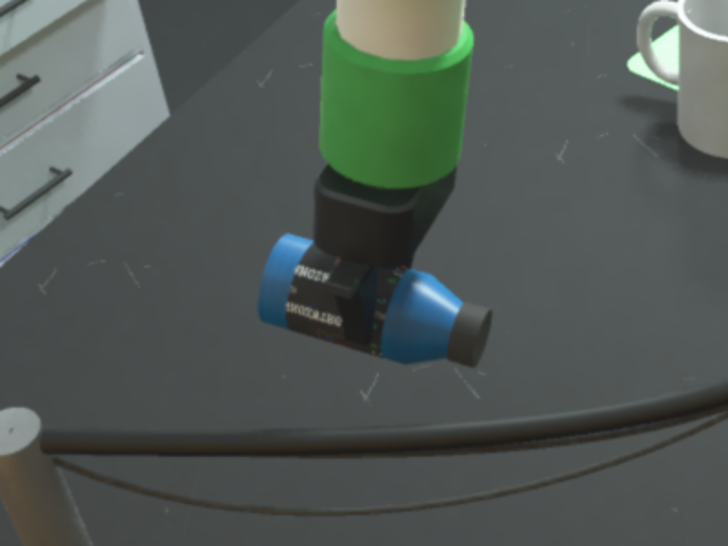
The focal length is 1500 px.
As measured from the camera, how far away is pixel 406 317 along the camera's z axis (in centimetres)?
71.2

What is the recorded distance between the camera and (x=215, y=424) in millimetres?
879

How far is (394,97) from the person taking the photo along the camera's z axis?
62.6 centimetres

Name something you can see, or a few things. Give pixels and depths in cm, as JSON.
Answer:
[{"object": "bottle", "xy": [399, 308], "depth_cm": 71.4}]

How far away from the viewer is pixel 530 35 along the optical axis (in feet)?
3.79

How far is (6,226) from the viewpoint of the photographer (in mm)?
2225

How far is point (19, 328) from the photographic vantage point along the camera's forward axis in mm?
973

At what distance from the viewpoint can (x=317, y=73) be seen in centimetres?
115.4

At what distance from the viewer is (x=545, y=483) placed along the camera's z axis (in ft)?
2.06
